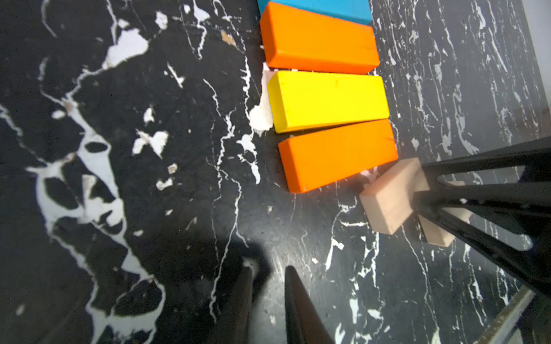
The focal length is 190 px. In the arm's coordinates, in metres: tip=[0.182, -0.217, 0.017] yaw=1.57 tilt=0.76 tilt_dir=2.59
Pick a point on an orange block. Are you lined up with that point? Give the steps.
Orange block: pixel (322, 156)
Going straight down, the gripper lands at: (262, 271)
Gap right in the image: about 0.029 m
Gap up in the image: about 0.058 m
Image right, in the arm's axes = (cos(yaw), sin(yaw)) = (cos(1.57), sin(1.57)) = (0.001, 1.000)
Image up, in the arm's axes = (-sin(yaw), cos(yaw)) = (-1.000, 0.001)
Move = gap right * image right + gap up * image up = 0.029 * (0.001, 1.000) + 0.058 * (-1.000, 0.001) = (-0.058, 0.029) m
New position = tip + move = (0.182, -0.217) + (-0.058, 0.029) = (0.124, -0.188) m
Length of the move = sqrt((-0.058)^2 + 0.029^2) = 0.065 m
Lined up (within 0.02 m)? 0.065 >= 0.02, so no
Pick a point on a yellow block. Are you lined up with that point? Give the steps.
Yellow block: pixel (312, 99)
Going straight down, the gripper lands at: (262, 271)
Gap right in the image: about 0.022 m
Gap up in the image: about 0.087 m
Image right, in the arm's axes = (cos(yaw), sin(yaw)) = (cos(1.57), sin(1.57)) = (0.001, 1.000)
Image up, in the arm's axes = (-sin(yaw), cos(yaw)) = (-1.000, 0.001)
Move = gap right * image right + gap up * image up = 0.022 * (0.001, 1.000) + 0.087 * (-1.000, 0.001) = (-0.087, 0.022) m
New position = tip + move = (0.182, -0.217) + (-0.087, 0.022) = (0.095, -0.195) m
Length of the move = sqrt((-0.087)^2 + 0.022^2) = 0.090 m
Lined up (within 0.02 m)? 0.090 >= 0.02, so no
